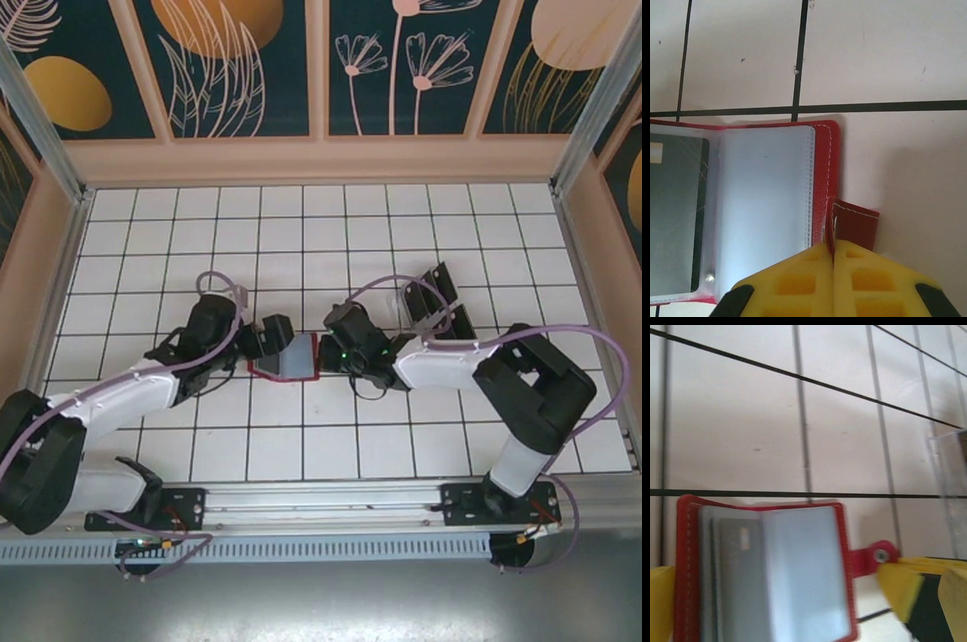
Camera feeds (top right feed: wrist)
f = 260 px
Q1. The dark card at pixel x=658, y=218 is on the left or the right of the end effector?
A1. left

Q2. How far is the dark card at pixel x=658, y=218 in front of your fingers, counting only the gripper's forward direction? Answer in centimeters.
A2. 3.9

